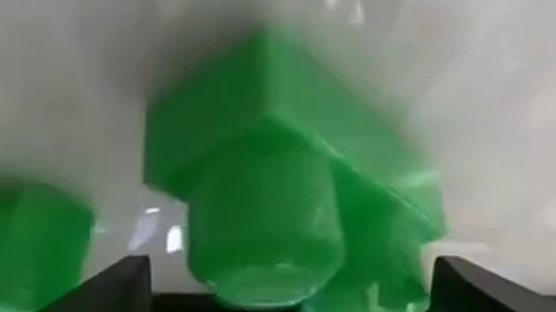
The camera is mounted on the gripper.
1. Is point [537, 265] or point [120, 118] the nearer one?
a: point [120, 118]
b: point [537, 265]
a
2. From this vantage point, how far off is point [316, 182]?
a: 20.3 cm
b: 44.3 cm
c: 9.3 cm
c
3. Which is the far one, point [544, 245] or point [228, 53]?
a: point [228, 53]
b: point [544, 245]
b
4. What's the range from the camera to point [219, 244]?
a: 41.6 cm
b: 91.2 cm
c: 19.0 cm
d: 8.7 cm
d
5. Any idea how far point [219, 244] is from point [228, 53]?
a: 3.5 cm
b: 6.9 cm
a
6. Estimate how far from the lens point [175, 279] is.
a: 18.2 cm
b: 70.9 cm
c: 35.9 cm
a
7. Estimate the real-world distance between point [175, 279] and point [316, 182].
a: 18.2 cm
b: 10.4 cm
b
